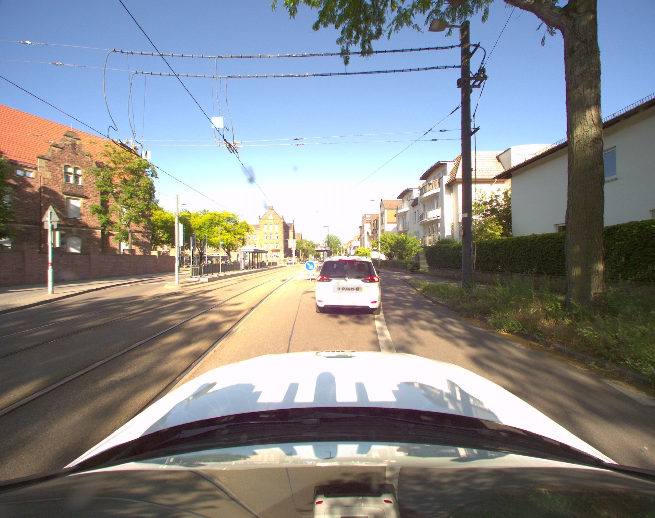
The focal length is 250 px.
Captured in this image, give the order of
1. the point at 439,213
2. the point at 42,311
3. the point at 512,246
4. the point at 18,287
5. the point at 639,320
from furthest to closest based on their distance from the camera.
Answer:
the point at 439,213, the point at 18,287, the point at 512,246, the point at 42,311, the point at 639,320

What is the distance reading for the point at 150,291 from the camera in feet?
42.2

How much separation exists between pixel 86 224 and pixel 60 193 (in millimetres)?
4141

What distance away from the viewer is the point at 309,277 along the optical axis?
17899 millimetres

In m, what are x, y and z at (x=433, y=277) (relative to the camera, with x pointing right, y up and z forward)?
(7.10, -1.37, 17.16)

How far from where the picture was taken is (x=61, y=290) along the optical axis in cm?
1281

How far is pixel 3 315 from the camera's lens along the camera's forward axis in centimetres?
755

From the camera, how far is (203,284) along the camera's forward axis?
15991 mm

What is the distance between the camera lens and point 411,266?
2325 cm

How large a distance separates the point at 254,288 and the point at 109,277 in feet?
58.9

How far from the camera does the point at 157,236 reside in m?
56.6

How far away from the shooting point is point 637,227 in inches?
249

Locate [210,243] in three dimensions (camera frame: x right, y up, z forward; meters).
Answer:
(-24.71, 2.82, 49.70)

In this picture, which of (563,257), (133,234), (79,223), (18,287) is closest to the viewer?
(563,257)

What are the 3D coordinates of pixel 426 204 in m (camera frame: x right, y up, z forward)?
(11.20, 6.22, 29.15)

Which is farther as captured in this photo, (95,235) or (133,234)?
(133,234)

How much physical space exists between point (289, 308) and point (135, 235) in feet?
134

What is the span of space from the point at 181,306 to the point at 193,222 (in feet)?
168

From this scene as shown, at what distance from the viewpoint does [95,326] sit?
617 centimetres

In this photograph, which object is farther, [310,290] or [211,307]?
[310,290]

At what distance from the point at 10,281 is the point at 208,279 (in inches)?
412

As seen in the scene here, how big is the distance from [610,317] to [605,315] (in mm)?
796

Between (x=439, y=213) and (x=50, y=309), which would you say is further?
(x=439, y=213)
